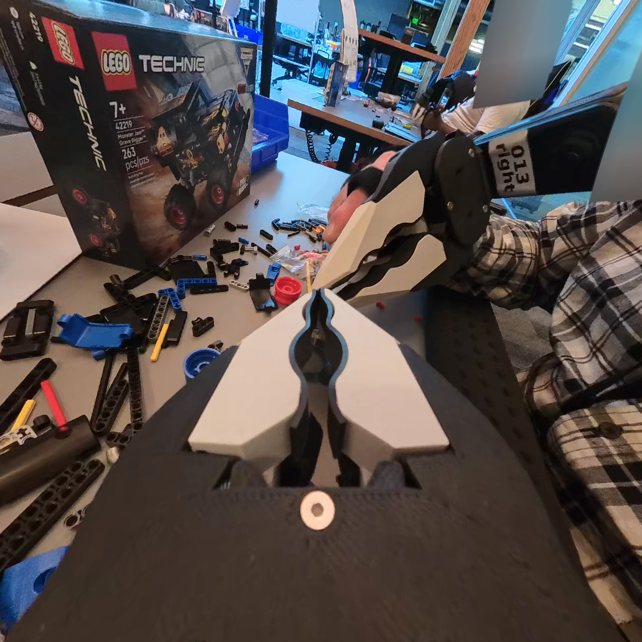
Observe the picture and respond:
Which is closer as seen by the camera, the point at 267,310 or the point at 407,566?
the point at 407,566

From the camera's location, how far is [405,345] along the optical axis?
0.311 ft

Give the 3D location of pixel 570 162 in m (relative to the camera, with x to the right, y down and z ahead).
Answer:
(0.135, -0.086, 0.148)

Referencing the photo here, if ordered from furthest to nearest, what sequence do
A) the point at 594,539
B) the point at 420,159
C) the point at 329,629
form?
the point at 594,539
the point at 420,159
the point at 329,629

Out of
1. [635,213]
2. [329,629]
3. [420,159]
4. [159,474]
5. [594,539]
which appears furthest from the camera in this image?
[635,213]

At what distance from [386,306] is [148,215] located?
11.06 inches

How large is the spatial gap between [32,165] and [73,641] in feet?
1.883

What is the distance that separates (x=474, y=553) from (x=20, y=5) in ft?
1.076

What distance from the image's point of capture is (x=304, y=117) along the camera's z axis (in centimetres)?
158.4

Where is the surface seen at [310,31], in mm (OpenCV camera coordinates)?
(-165, -4448, 4179)

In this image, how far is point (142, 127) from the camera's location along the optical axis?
0.226m

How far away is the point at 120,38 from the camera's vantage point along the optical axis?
7.35 inches

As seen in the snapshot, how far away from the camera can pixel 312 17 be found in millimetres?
4025

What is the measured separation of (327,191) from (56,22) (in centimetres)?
44.8

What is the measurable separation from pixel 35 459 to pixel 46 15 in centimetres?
26.3

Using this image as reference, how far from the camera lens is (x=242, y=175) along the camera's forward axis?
427 millimetres

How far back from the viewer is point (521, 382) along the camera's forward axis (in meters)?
0.330

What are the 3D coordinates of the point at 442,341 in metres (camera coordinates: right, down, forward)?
(0.135, 0.023, 0.304)

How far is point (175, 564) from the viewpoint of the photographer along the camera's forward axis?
43 millimetres

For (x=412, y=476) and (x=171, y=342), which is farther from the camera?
(x=171, y=342)

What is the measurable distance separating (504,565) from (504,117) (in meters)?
2.025

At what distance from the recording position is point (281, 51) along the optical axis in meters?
4.811

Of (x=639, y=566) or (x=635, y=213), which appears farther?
(x=635, y=213)
